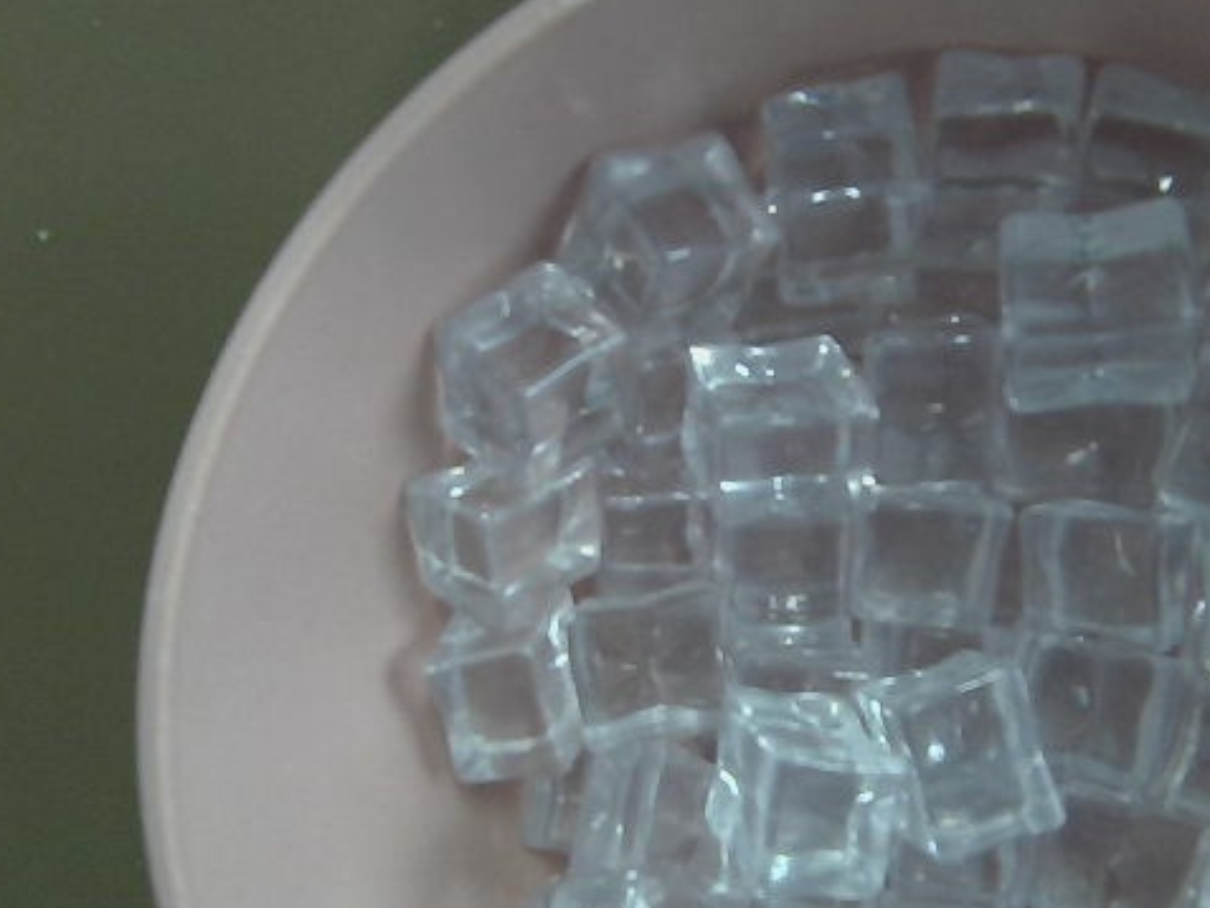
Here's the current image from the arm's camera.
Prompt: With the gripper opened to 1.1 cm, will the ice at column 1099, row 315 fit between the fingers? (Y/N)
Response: N

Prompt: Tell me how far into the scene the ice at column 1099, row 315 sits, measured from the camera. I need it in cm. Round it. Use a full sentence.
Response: The range from the camera to the ice at column 1099, row 315 is 16 cm.

